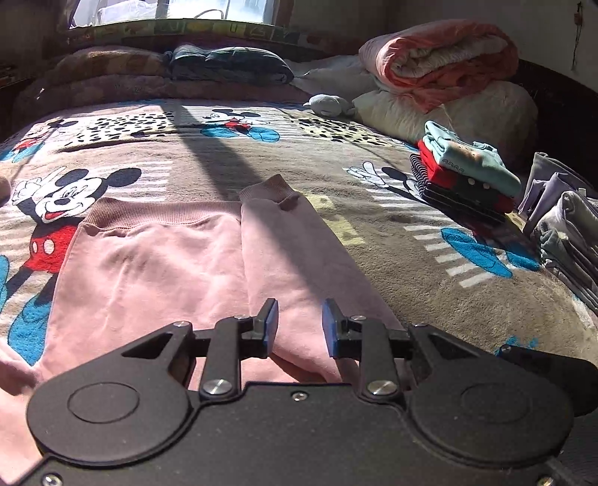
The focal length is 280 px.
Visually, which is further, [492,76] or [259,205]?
[492,76]

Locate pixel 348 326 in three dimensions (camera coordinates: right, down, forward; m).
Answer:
(0.018, 0.033, 0.104)

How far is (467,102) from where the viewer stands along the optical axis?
68.7cm

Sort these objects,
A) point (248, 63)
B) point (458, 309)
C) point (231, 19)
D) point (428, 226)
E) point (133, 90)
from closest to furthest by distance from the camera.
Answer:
point (458, 309)
point (428, 226)
point (133, 90)
point (248, 63)
point (231, 19)

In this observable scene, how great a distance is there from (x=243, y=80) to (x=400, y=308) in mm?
1146

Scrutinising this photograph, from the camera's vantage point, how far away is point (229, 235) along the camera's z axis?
24.9cm

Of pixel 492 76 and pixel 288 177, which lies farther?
pixel 492 76

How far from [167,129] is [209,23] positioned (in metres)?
1.114

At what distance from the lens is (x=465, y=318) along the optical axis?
0.774 feet

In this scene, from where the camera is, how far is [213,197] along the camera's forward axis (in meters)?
0.331

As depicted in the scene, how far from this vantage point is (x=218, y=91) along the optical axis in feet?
3.254

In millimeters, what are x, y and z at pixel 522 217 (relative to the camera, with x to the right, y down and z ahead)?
(555, -61, 538)

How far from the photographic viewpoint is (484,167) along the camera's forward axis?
407 millimetres

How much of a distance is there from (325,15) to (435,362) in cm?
191.3

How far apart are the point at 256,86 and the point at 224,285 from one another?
3.660ft

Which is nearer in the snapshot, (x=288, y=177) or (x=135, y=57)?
(x=288, y=177)

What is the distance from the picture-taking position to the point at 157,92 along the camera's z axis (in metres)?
0.892

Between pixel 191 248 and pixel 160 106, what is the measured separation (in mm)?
799

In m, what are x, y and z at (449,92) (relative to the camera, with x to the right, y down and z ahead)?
(0.483, -0.486, 0.723)

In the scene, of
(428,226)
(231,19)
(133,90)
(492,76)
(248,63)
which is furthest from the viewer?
(231,19)

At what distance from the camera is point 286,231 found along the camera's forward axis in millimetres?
263

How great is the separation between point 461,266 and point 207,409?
340 millimetres

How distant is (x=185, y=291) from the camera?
0.643 ft
